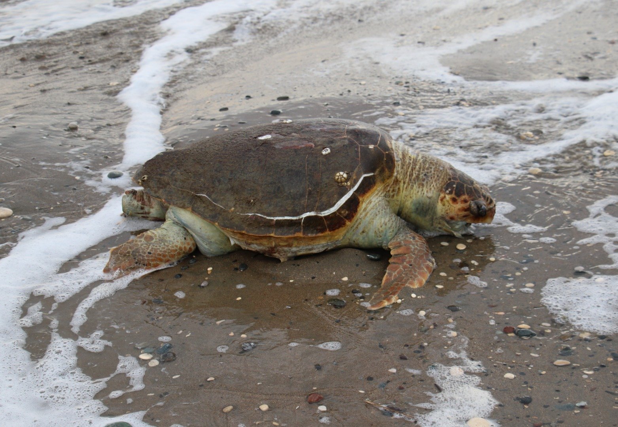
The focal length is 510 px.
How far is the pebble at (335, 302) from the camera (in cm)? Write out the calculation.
Edge pixels: (327, 300), (345, 305)
True size ≈ 11.7 cm
Apparent size = √((345 - 327)² + (305 - 300)²) = 19 px
Depth = focal length × true size / apparent size = 510 × 11.7 / 19 = 314.1 cm
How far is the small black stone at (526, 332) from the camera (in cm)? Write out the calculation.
Edge pixels: (514, 332), (536, 334)
True size ≈ 12.2 cm
Apparent size = √((536 - 514)² + (334 - 332)²) = 22 px
Depth = focal length × true size / apparent size = 510 × 12.2 / 22 = 282.8 cm
